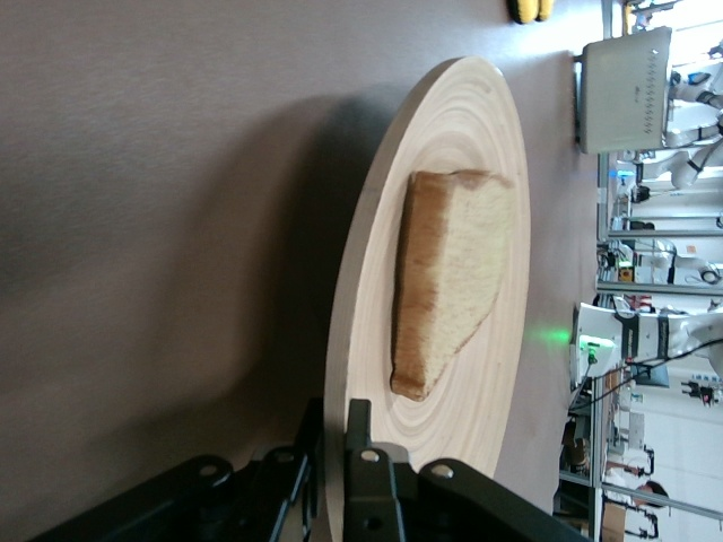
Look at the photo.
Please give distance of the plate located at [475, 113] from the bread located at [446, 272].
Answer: 4.0 in
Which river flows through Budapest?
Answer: The Danube flows through Budapest.
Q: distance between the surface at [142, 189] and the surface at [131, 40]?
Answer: 1.7 in
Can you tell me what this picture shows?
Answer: A black gripper is holding the edge of a round wooden plate with a slice of bread on it, with a lab full of robot arms in the background.
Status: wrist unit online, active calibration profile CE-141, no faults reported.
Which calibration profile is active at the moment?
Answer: The active calibration profile is CE-141.
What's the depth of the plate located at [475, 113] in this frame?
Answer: 9.8 in
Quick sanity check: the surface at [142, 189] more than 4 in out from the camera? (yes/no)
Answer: Yes
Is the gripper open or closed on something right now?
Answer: Closed on the plate's rim
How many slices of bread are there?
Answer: There is one slice of bread.
